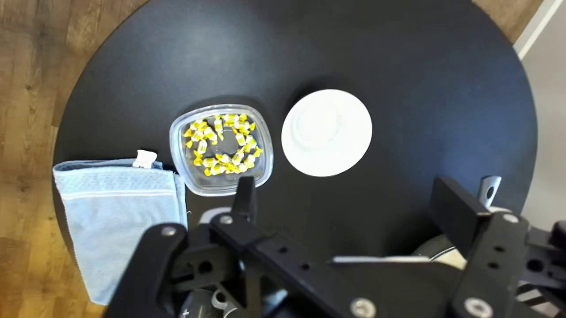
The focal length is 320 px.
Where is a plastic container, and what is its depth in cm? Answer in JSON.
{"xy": [215, 186], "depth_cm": 66.2}
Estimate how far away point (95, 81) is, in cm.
55.4
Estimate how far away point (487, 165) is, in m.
0.73
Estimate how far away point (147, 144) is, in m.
0.61
